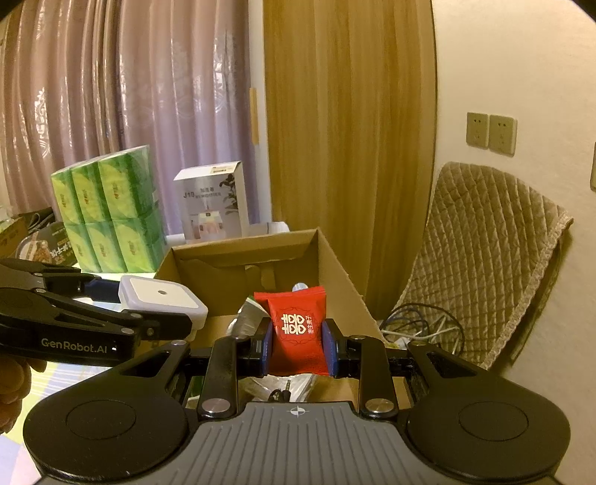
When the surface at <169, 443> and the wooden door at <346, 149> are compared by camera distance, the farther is the wooden door at <346, 149>.
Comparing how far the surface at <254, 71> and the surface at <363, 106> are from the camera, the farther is the surface at <254, 71>.
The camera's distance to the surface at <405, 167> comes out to 76 cm.
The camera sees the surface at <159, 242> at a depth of 56 cm.
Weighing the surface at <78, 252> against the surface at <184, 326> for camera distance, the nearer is the surface at <184, 326>.
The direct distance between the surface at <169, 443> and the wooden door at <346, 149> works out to 75 cm.
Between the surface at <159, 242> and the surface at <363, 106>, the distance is 61 cm.
